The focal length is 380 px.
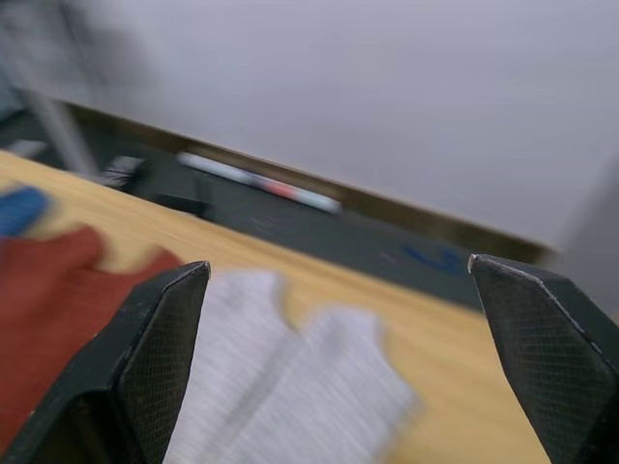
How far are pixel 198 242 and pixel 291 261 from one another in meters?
0.08

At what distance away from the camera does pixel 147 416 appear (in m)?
0.07

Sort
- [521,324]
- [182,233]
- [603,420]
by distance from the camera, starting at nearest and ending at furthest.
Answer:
[603,420]
[521,324]
[182,233]

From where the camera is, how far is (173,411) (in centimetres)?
7.7

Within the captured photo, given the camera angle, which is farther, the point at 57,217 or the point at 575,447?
the point at 57,217

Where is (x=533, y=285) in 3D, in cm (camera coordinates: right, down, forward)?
(4.5, 1.1, 7.7)

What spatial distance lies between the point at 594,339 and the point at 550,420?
0.02 meters

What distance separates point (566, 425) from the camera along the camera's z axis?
0.07 m

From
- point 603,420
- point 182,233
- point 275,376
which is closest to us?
point 603,420

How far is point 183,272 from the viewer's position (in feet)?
0.29

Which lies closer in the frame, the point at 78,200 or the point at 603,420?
the point at 603,420

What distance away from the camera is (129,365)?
0.198 feet

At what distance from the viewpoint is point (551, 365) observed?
0.07m

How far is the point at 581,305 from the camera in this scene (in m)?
0.07

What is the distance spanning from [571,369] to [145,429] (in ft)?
0.24

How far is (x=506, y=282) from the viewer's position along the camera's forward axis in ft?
0.29

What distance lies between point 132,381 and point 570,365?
0.07 meters

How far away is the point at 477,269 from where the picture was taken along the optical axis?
0.10 m

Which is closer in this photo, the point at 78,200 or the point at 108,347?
the point at 108,347

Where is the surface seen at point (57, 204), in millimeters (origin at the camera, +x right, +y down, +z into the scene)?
(-241, -25, 358)

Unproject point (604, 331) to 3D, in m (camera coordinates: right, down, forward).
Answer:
(0.049, 0.017, 0.063)

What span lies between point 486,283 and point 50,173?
433mm

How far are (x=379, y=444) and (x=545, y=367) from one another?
0.556 ft
